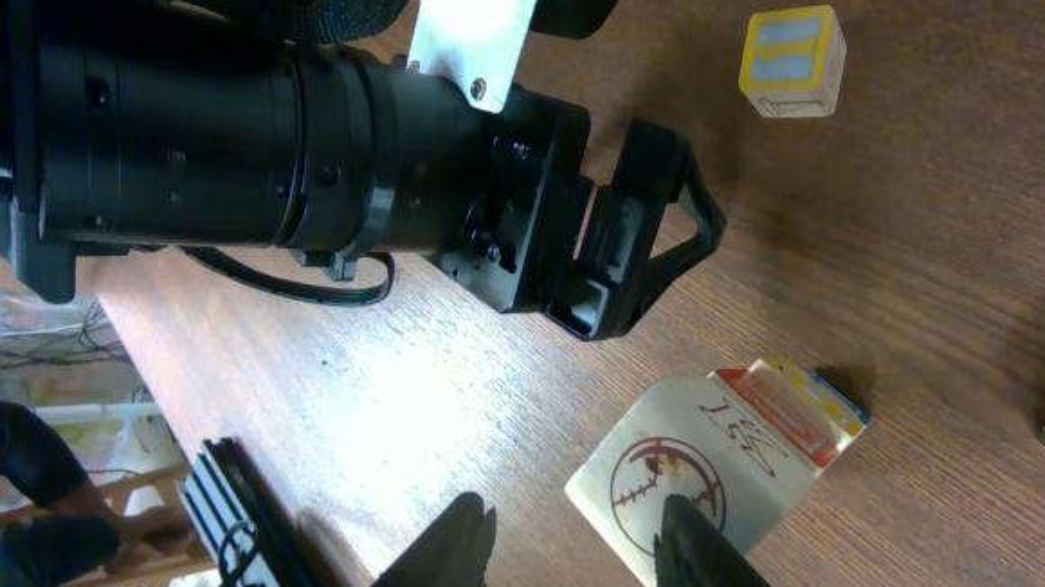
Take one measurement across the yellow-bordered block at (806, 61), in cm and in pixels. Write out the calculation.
True span: about 3.8 cm
Edges: (743, 61), (844, 61)
Span in the image = 844 - 743 = 101 px
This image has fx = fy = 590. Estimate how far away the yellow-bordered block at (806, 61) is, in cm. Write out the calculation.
Depth = focal length * true span / span in the image = 590 * 3.8 / 101 = 22.2 cm
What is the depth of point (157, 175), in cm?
12.5
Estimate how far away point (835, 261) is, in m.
0.228
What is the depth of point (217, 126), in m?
0.130
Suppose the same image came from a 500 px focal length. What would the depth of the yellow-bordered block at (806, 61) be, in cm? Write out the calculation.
Depth = focal length * true span / span in the image = 500 * 3.8 / 101 = 18.8 cm
